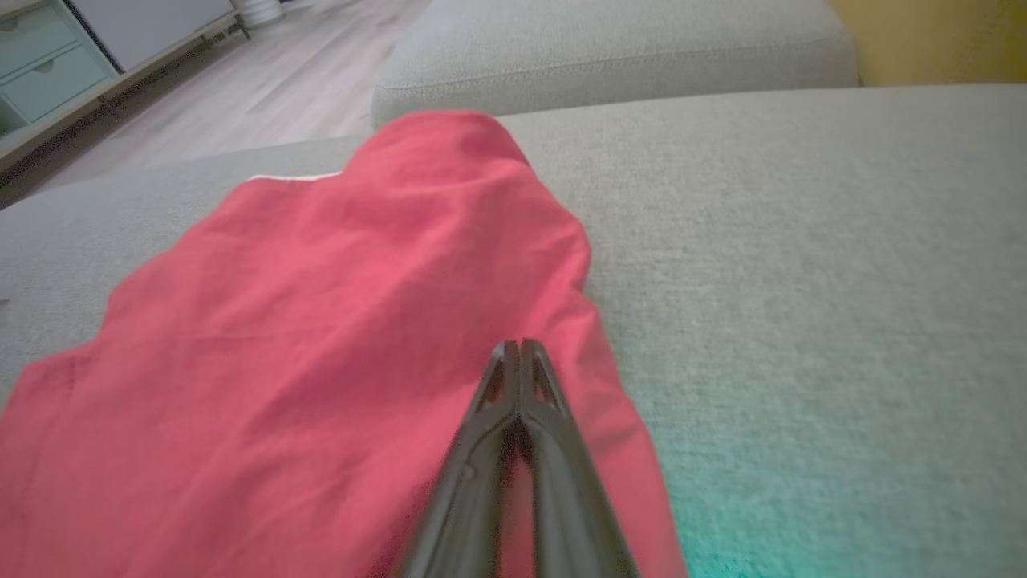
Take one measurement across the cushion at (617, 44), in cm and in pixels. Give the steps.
Physical span: about 50.4 cm
Endpoints: (385, 64), (842, 26)
Apparent span = sqrt((842 - 385)^2 + (64 - 26)^2) = 459 px
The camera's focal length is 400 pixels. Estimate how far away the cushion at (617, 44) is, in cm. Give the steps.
Depth = focal length * physical span / apparent span = 400 * 50.4 / 459 = 43.9 cm
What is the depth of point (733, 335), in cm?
11.9
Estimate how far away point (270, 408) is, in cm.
8.0
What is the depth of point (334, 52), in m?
1.794
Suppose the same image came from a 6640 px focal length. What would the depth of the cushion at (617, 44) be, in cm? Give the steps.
Depth = focal length * physical span / apparent span = 6640 * 50.4 / 459 = 729.1 cm
